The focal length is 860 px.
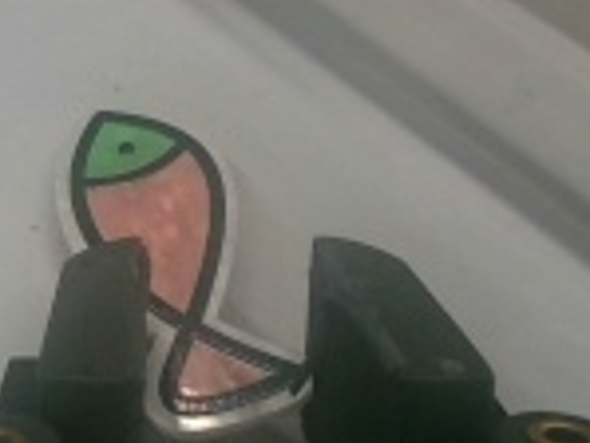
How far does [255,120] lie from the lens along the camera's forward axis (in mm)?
141

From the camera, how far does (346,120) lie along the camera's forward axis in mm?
144

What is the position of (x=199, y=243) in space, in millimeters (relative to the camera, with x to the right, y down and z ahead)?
(-12, 3, 109)

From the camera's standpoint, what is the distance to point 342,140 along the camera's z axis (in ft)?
0.47

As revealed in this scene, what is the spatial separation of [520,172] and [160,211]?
6.2 centimetres

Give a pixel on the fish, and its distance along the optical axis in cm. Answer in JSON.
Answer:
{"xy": [172, 266], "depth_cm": 10.5}

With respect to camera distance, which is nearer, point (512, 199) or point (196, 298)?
point (196, 298)

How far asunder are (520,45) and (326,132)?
0.04 meters

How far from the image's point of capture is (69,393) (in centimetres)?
7.3

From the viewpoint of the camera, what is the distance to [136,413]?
74 millimetres

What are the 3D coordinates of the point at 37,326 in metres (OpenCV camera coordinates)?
(-0.035, 0.014, 0.112)

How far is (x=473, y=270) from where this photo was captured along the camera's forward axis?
0.13 metres

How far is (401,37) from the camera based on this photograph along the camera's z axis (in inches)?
6.22

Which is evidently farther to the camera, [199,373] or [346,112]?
[346,112]

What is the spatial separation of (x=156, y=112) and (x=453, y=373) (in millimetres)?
78

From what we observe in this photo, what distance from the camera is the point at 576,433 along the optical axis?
7.7 centimetres

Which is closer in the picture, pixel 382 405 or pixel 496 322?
pixel 382 405

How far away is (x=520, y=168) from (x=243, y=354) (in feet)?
0.23
